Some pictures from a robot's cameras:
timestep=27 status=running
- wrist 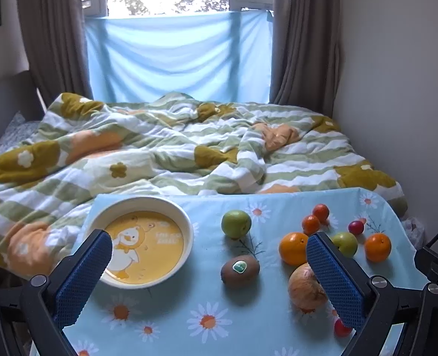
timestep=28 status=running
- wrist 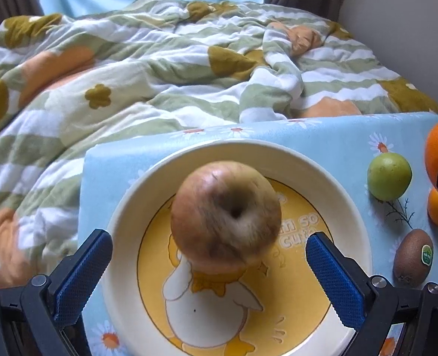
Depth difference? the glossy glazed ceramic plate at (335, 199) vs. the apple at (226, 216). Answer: 2.0 in
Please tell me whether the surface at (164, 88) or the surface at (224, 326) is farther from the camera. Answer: The surface at (164, 88)
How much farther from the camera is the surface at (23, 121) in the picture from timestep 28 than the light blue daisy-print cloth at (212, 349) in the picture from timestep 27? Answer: 5.3 in
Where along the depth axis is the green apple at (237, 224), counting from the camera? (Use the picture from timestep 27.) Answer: 15.3 in
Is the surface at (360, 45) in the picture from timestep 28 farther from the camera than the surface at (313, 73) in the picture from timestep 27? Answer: No
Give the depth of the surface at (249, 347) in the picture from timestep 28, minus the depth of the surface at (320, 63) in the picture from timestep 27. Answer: -45.7 in
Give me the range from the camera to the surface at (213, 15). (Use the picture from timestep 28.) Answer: 30.2 in
